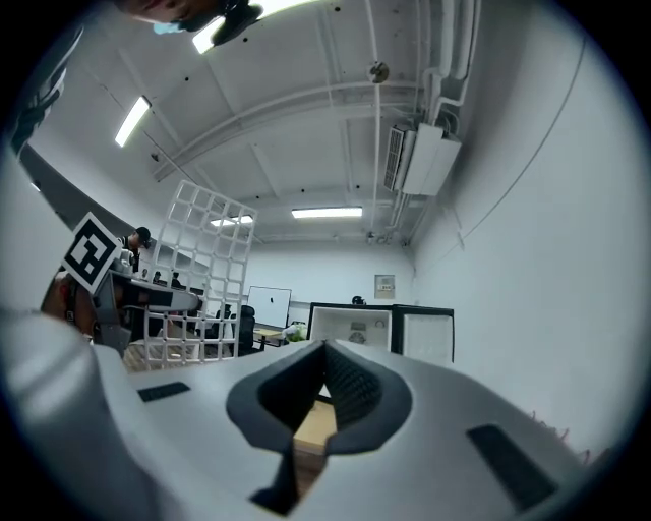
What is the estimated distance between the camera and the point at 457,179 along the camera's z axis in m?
1.641

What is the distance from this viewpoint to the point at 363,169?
232.5 centimetres

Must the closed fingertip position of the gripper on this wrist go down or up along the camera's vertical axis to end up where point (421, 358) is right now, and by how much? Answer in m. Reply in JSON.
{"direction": "down", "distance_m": 0.360}

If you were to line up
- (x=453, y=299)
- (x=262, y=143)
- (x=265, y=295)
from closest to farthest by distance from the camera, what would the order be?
1. (x=453, y=299)
2. (x=262, y=143)
3. (x=265, y=295)

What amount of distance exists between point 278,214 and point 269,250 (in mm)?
1257

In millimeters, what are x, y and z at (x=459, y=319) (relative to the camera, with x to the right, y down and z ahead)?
(1684, 722, 1538)

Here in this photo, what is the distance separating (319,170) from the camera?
7.993ft

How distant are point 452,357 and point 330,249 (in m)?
3.451

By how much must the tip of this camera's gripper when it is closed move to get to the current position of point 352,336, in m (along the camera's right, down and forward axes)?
(0.153, 0.369, 0.717)

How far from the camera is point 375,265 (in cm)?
351.5

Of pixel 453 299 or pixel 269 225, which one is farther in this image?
pixel 269 225

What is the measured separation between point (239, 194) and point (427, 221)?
401.5cm

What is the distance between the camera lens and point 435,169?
1.522 m

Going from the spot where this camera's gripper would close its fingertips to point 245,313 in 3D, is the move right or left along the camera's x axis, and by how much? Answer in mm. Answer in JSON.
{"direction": "left", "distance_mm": 1426}

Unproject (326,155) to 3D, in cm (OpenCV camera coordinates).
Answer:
(-1.3, -170.8, 216.6)

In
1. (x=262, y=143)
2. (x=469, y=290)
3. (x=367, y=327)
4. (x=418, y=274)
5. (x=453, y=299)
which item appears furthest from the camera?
(x=418, y=274)

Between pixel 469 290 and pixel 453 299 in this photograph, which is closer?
pixel 469 290

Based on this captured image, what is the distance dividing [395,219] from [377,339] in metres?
2.771

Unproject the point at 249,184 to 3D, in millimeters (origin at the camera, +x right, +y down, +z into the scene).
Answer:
(-1582, -1594, 2776)

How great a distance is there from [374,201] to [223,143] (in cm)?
265.1

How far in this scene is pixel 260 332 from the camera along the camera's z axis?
111.90 inches

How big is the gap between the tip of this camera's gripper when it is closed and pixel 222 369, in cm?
6.7

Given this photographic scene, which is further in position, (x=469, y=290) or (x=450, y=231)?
(x=450, y=231)

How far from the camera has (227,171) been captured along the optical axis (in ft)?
8.053

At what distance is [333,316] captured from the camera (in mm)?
919

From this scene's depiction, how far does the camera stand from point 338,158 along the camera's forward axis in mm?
2201

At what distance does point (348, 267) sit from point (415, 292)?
1.623 metres
